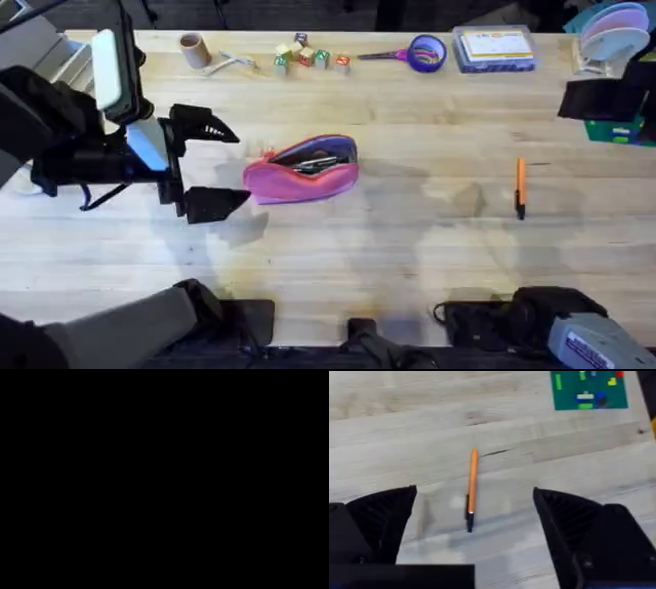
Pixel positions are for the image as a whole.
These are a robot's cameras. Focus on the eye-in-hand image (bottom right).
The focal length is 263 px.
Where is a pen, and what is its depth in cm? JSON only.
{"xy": [472, 489], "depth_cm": 45.6}
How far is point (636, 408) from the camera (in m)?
0.55
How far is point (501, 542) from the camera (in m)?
0.46
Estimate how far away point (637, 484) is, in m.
0.52
